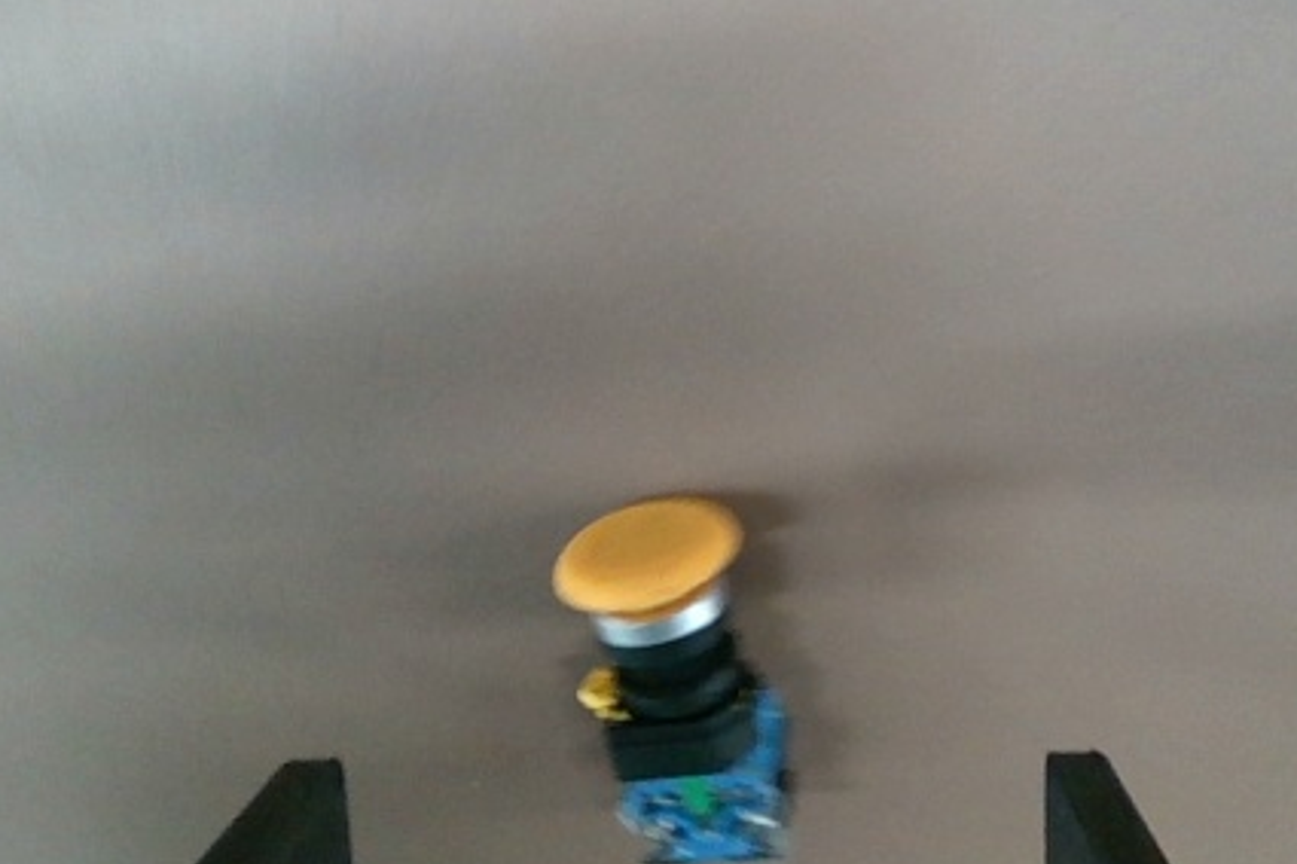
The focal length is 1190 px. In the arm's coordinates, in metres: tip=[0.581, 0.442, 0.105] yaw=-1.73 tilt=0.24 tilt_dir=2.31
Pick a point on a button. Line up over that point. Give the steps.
Button: pixel (669, 679)
Where the gripper would land: (790, 475)
Gap right in the image ≈ -0.022 m
Gap up in the image ≈ -0.035 m
Image right, in the arm's axes = (cos(yaw), sin(yaw)) = (cos(-1.73), sin(-1.73)) = (-0.159, -0.987)
Image up, in the arm's axes = (-sin(yaw), cos(yaw)) = (0.987, -0.159)
Move = gap right * image right + gap up * image up = -0.022 * (-0.159, -0.987) + (-0.035) * (0.987, -0.159) = (-0.031, 0.027) m
New position = tip + move = (0.581, 0.442) + (-0.031, 0.027) = (0.550, 0.469) m
Length of the move = sqrt((-0.031)^2 + 0.027^2) = 0.041 m
Lined up already (within 0.02 m)? 0.041 >= 0.02, so no
